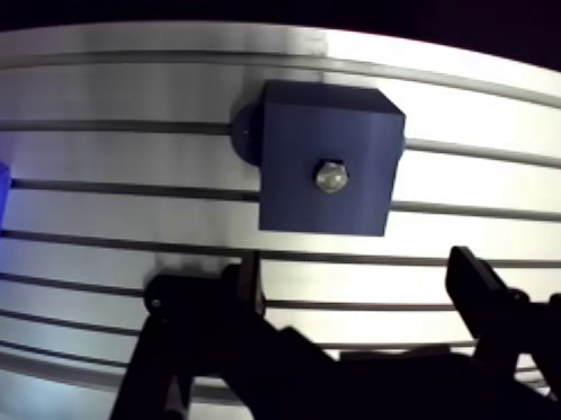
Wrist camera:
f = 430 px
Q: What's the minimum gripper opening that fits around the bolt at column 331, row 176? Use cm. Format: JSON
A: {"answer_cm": 1.8}
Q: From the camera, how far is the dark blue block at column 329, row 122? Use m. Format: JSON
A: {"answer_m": 0.218}
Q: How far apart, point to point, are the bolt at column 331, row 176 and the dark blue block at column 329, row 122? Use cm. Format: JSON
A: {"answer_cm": 2.9}
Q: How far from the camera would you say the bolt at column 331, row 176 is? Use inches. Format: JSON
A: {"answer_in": 8.9}
